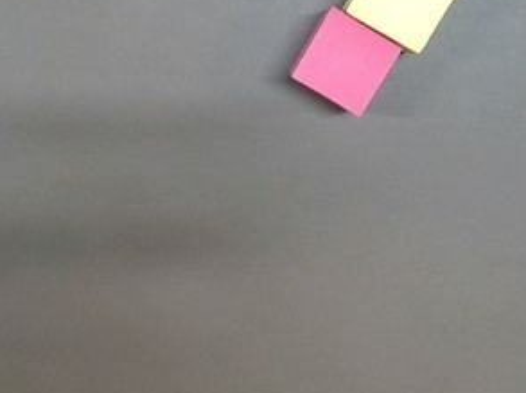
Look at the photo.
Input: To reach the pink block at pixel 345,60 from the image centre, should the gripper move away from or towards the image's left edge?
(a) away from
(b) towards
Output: (a) away from
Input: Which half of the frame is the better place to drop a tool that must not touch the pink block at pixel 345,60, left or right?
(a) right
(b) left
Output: (b) left
